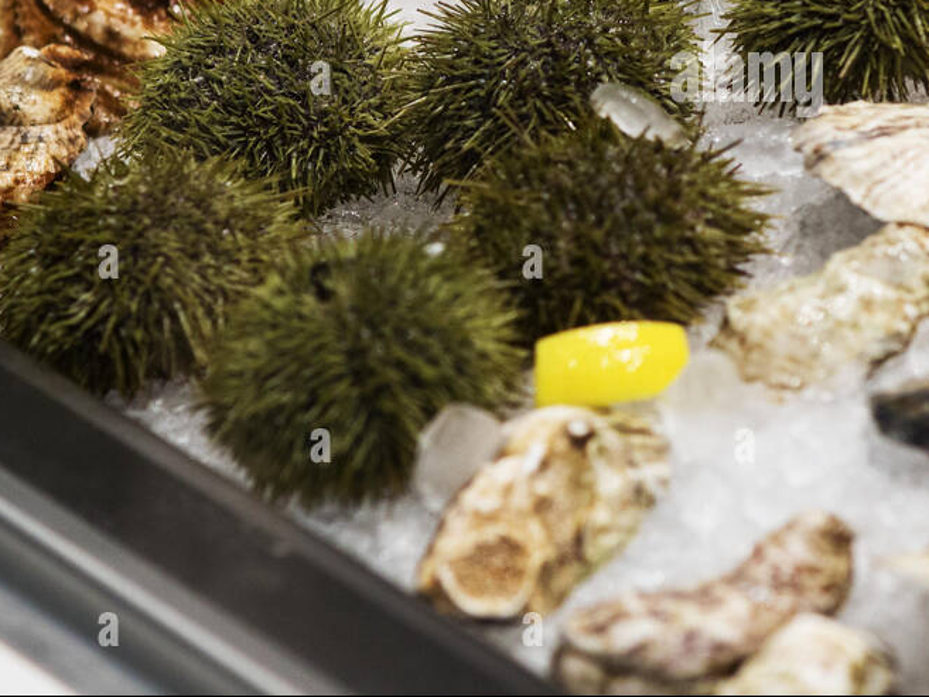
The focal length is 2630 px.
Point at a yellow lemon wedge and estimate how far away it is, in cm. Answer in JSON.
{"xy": [610, 362], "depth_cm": 62.9}
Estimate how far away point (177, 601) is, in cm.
59.2
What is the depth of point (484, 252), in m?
0.649
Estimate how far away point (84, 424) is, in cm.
63.3
